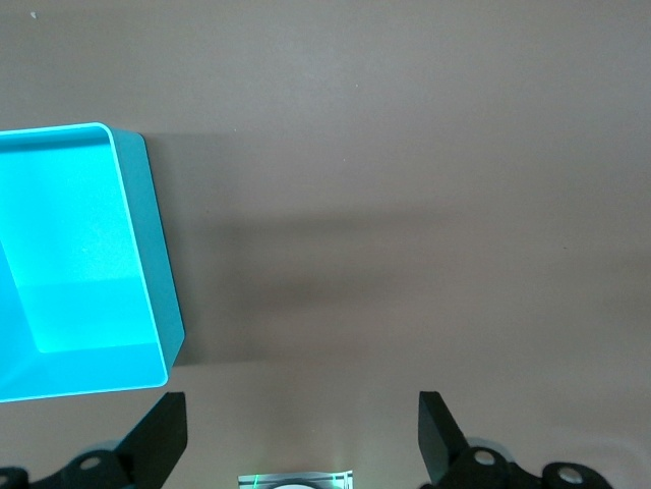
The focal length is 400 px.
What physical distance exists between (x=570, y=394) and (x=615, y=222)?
293mm

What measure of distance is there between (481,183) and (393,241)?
0.144 meters

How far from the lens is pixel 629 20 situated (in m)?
0.488

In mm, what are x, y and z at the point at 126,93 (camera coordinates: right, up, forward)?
(-255, 196, 493)

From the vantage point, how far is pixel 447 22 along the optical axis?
48.1cm

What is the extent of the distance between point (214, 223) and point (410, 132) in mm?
292

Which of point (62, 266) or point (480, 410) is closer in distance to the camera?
point (62, 266)

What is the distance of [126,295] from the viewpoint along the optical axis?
57.3 centimetres

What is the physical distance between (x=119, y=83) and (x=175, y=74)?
0.234 feet

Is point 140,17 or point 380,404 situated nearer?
point 140,17

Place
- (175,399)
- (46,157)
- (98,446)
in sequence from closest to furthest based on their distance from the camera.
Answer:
(175,399), (46,157), (98,446)

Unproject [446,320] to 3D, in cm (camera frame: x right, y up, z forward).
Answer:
(17.9, -10.9, 60.1)

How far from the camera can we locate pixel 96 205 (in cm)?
53.3

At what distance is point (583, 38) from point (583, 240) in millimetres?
270

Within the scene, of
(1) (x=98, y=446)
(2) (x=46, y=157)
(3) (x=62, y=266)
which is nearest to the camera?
(2) (x=46, y=157)

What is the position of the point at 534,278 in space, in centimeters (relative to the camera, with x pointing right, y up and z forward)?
(30.7, -4.4, 58.5)

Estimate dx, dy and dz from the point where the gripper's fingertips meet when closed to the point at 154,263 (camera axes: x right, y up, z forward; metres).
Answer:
(-0.209, 0.044, 0.328)

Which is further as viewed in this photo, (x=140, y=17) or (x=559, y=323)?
(x=559, y=323)

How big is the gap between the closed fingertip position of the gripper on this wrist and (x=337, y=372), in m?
0.477

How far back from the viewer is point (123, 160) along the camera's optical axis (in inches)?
17.07

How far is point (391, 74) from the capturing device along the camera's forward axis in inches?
19.55

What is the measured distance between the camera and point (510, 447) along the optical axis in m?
0.677

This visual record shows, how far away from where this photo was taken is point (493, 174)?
0.538 m

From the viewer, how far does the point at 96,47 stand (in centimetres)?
47.7

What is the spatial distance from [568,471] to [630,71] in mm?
598

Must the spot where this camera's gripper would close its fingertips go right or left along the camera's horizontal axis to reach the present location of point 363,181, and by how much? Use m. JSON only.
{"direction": "right", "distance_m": 0.058}

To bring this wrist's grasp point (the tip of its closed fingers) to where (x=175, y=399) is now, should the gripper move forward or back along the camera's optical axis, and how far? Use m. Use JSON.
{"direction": "back", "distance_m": 0.022}
